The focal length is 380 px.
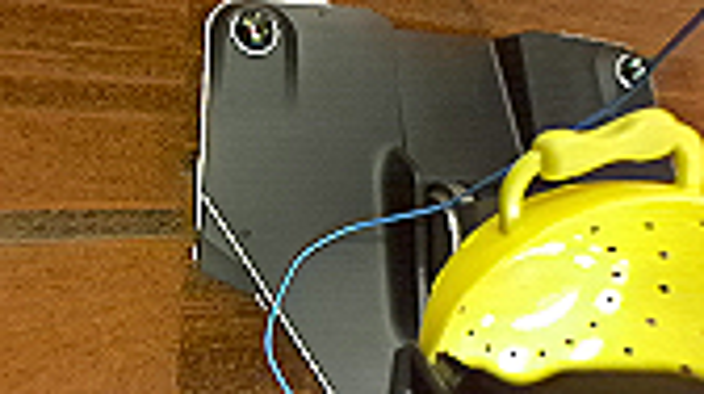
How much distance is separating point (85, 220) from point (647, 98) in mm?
920

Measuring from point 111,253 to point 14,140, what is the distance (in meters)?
0.235

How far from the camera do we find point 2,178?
23.36 inches

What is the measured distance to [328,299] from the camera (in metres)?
0.386

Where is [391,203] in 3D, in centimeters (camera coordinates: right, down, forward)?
(4.5, 0.7, 42.5)

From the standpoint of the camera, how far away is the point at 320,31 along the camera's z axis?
1.541ft

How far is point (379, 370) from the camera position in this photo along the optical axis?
38.0cm

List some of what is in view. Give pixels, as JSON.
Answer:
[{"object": "yellow-green bowl", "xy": [572, 287]}, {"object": "thin blue cable", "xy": [345, 228]}]

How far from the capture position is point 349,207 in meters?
0.417

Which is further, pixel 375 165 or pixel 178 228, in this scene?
pixel 178 228

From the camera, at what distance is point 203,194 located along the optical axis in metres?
0.387

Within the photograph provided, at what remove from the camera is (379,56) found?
478 mm

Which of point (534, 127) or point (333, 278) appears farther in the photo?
point (534, 127)

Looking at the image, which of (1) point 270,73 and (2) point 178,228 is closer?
(1) point 270,73

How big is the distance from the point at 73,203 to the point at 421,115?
0.584 meters

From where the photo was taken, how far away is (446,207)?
351 mm

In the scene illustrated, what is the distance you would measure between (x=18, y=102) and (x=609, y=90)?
36.60 inches

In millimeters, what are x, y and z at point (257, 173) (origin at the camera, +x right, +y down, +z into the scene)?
(-101, -25, 408)
